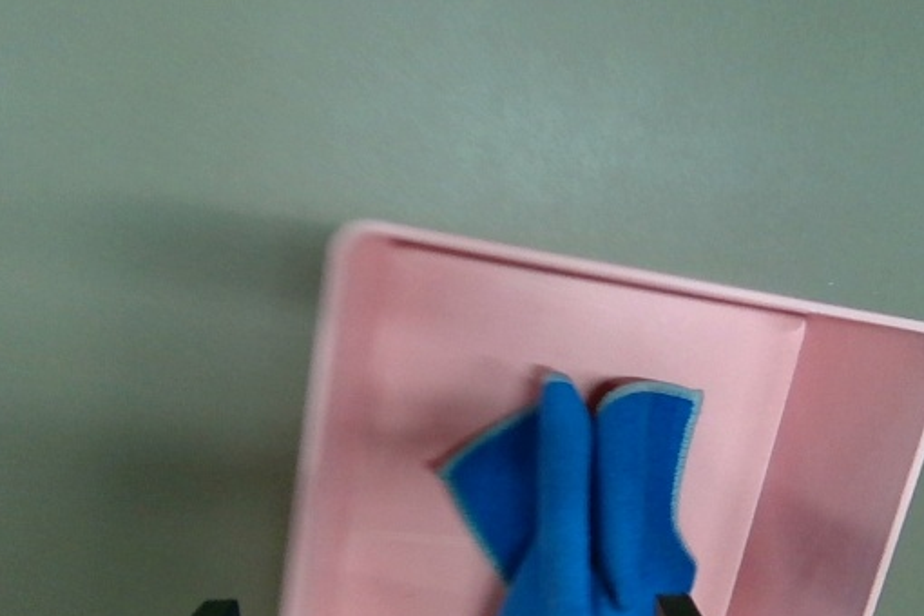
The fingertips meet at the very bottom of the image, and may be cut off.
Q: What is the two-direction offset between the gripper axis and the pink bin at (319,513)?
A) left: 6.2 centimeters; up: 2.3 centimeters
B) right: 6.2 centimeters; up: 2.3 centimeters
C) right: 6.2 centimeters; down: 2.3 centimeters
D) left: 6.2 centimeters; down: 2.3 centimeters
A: D
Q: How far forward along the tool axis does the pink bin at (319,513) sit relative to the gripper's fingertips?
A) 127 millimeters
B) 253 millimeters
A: A
